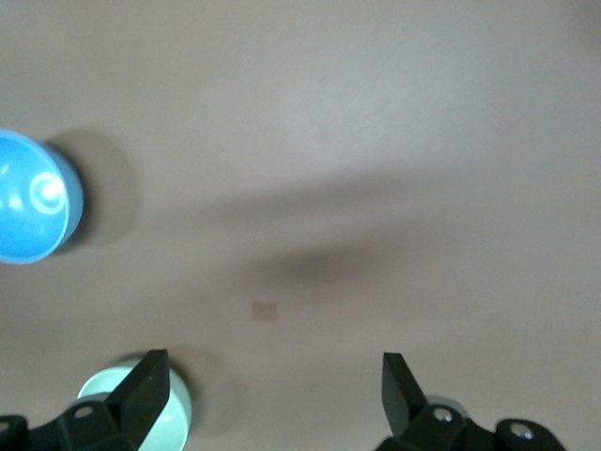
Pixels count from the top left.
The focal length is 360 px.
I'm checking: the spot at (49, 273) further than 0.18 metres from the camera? yep
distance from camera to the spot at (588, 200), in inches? roughly 14.3 inches
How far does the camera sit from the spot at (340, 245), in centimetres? roughly 39.9 centimetres
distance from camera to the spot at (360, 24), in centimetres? roughly 35.4 centimetres
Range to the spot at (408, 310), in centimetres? roughly 40.6 centimetres
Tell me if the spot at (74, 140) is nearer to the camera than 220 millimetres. nope
